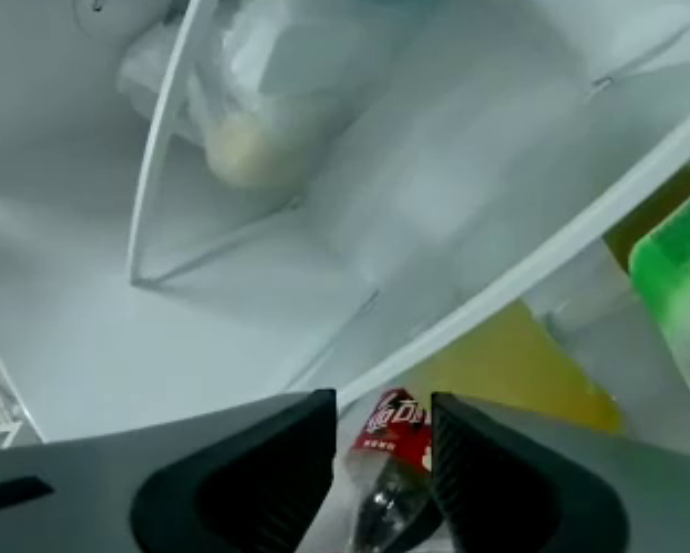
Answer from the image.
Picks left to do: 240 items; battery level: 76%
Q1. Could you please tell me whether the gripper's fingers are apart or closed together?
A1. Apart

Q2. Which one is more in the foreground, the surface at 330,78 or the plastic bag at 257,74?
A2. It's the plastic bag at 257,74.

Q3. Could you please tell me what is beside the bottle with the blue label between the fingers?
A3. The bottle's label is red, not blue.

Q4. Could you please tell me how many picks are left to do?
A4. 240 items

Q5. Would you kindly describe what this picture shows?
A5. A gripper reaches towards a red-labelled cola bottle in what looks like a fridge with white walls, clear shelf edges, a plastic bag, and yellow and green items.

